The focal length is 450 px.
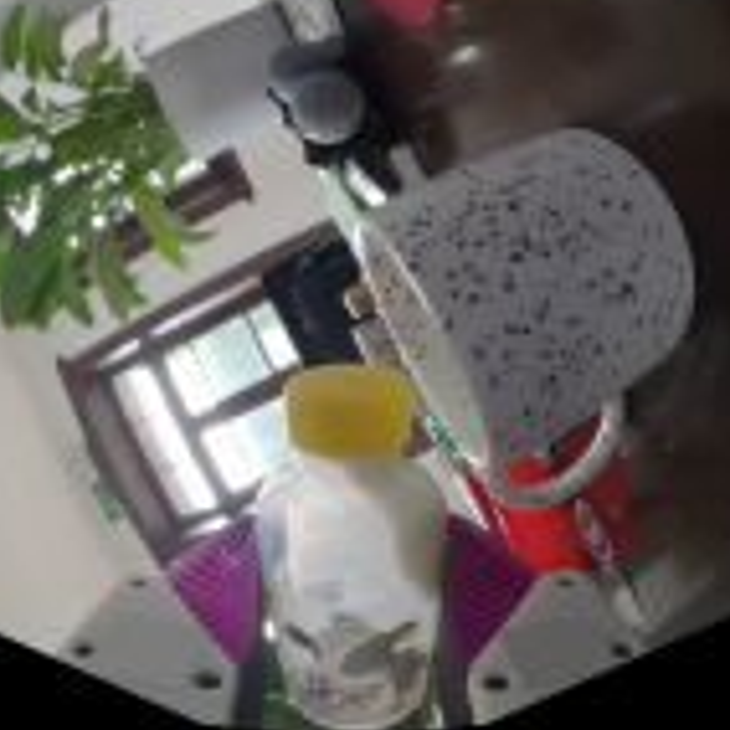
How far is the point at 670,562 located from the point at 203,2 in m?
1.379

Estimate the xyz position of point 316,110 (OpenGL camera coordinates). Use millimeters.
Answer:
(-31, 168, -262)

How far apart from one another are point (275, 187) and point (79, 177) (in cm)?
293.2

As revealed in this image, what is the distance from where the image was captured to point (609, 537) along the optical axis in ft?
0.842

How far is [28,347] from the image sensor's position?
9.820 feet

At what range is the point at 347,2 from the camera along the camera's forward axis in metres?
0.218

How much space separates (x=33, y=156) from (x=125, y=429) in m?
3.507

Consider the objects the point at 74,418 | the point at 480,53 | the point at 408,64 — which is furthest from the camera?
the point at 74,418

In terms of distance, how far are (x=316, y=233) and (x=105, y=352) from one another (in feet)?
6.187

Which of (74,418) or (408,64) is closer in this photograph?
(408,64)

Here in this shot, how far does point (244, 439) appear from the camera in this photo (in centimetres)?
361.1

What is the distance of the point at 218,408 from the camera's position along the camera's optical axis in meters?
3.548

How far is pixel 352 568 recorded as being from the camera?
0.103 meters

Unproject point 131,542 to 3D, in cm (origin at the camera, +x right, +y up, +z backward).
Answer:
(-194.8, -154.1, -321.9)

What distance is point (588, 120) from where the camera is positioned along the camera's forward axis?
0.113m

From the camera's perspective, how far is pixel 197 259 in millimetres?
3127

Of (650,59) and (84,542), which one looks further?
(84,542)

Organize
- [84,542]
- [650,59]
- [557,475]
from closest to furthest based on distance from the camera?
1. [650,59]
2. [557,475]
3. [84,542]

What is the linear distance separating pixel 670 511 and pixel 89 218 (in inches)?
25.04

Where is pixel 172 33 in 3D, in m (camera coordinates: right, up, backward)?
(-0.524, 0.902, -0.893)

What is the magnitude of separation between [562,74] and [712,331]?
0.304 ft

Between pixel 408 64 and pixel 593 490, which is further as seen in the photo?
pixel 593 490

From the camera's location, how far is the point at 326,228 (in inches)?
125.14
